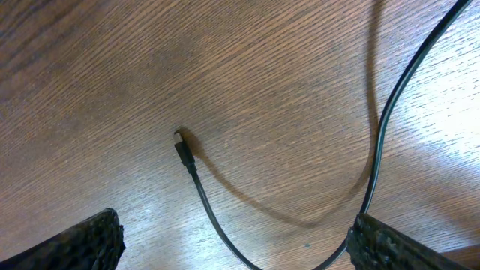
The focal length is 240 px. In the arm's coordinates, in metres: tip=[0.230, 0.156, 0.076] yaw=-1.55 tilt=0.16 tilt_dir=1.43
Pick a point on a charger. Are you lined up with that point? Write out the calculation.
Charger: at (181, 144)
Where the gripper would land: (257, 136)
Gap right in the picture ≈ -0.055 m
Gap up in the picture ≈ -0.008 m
Picture right, in the arm's axes = (cos(yaw), sin(yaw)) = (cos(-1.55), sin(-1.55)) = (0.021, -1.000)
Picture up, in the arm's axes = (-sin(yaw), cos(yaw)) = (1.000, 0.021)
Move = gap right · picture right + gap up · picture up = -0.055 · (0.021, -1.000) + (-0.008) · (1.000, 0.021) = (-0.009, 0.055) m
Goal = tip + move = (0.230, 0.156) + (-0.009, 0.055) = (0.221, 0.211) m
Distance to move = √((-0.009)² + 0.055²) = 0.056 m
Lined up (within 0.02 m)? 0.056 ≥ 0.02, so no
